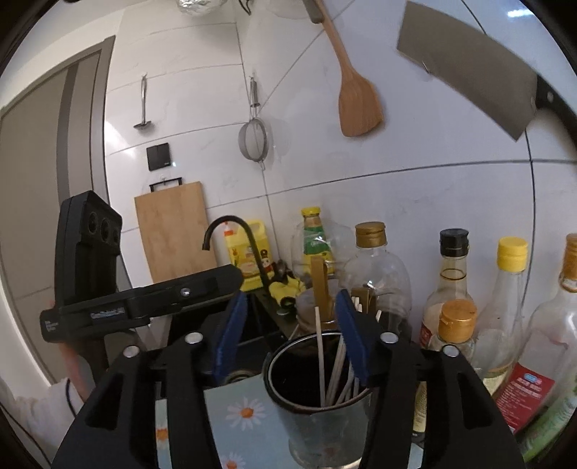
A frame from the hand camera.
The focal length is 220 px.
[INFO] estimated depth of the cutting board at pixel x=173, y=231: 70 cm.
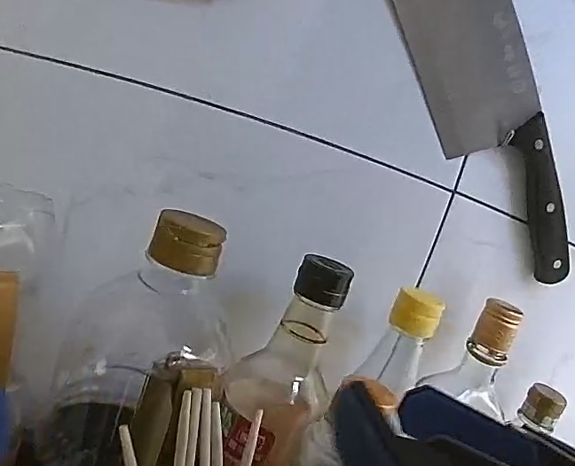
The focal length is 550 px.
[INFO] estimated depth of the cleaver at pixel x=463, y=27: 33 cm.
